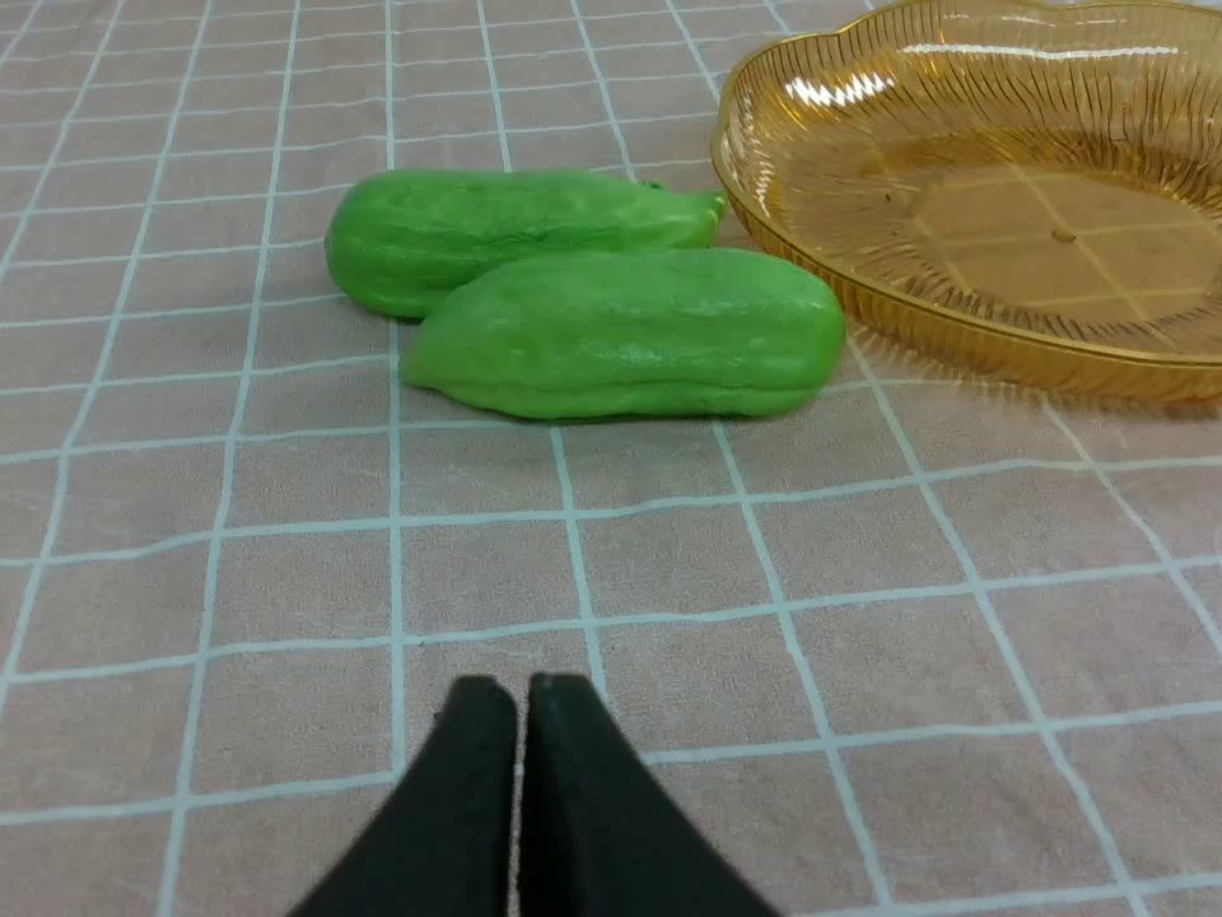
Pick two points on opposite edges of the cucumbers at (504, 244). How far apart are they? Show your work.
True span ≈ 12.2 cm
Endpoints: (325, 244), (707, 244)
Apparent span = 707 - 325 = 382 px
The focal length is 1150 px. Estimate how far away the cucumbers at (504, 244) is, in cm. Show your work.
Depth = focal length × true span / apparent span = 1150 × 12.2 / 382 = 36.7 cm
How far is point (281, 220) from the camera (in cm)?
43.0
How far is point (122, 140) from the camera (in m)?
0.482
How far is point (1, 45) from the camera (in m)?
0.555
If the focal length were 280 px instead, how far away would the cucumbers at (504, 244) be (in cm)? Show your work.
Depth = focal length × true span / apparent span = 280 × 12.2 / 382 = 8.9 cm
